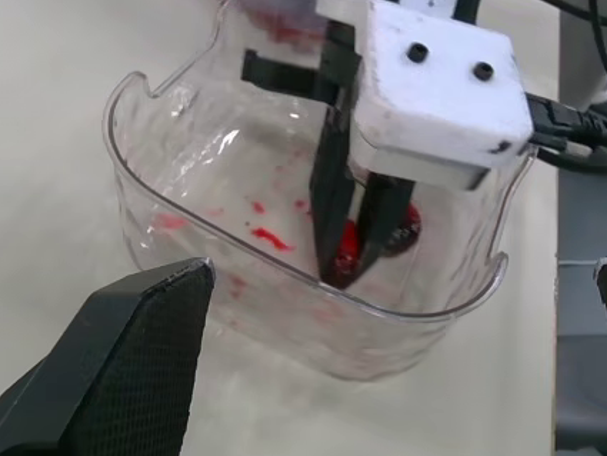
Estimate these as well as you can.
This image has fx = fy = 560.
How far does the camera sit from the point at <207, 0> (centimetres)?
35 centimetres.

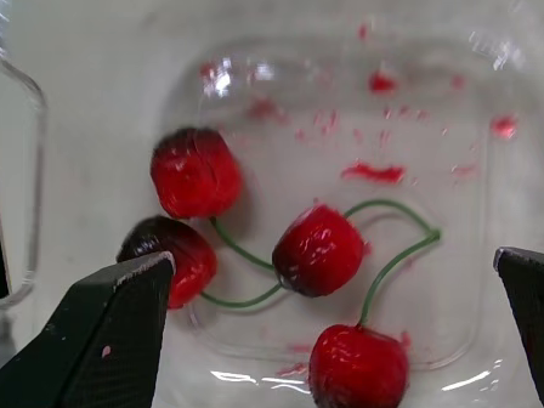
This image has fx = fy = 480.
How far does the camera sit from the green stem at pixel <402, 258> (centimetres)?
15 centimetres.

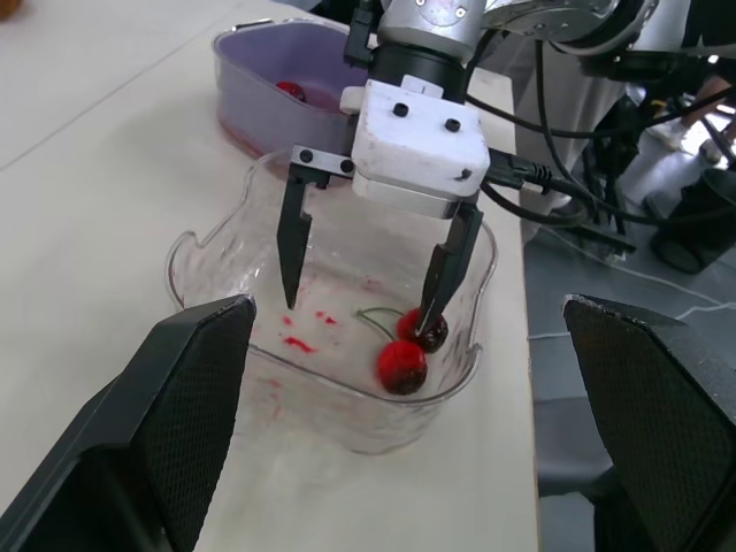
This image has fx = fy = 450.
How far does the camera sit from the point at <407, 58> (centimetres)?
20 centimetres.

